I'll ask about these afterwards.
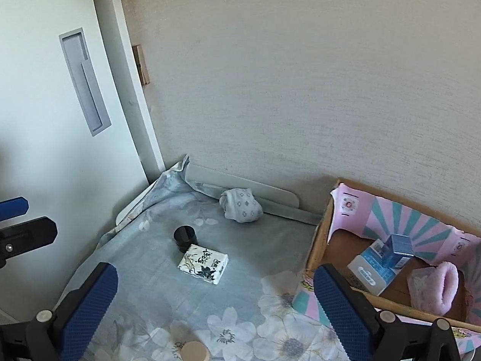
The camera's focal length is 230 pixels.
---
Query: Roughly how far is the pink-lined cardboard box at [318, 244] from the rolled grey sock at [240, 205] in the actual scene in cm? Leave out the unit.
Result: 16.1
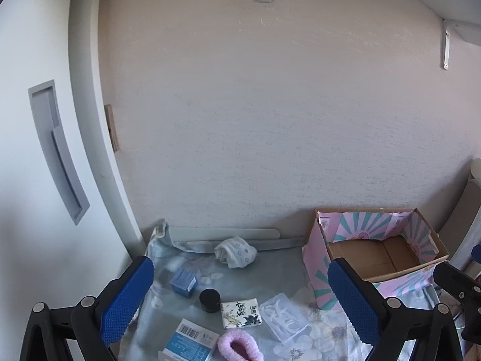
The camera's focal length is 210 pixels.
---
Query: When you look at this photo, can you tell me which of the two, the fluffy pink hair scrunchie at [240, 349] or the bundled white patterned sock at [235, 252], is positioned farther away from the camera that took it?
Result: bundled white patterned sock
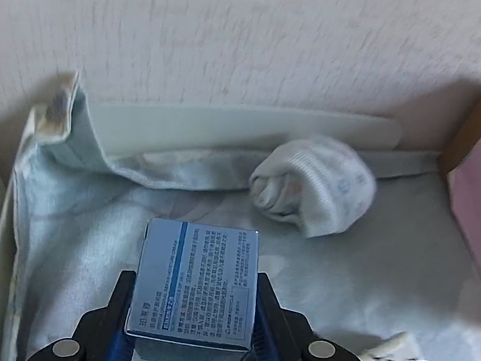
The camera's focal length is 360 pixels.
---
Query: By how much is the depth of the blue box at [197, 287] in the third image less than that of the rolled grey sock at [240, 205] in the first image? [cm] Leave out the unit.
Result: 27.0
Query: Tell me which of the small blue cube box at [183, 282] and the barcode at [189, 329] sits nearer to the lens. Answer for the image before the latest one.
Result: barcode
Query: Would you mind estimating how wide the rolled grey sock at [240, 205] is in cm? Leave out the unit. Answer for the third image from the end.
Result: 5.7
